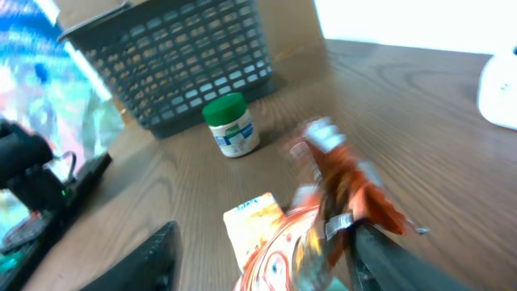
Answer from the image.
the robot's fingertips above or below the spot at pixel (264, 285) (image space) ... above
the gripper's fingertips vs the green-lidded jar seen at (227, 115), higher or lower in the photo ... lower
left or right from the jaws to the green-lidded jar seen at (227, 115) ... left
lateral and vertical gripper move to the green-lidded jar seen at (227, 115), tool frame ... left 4.3 cm, down 4.7 cm
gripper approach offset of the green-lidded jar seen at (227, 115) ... 28.5 cm
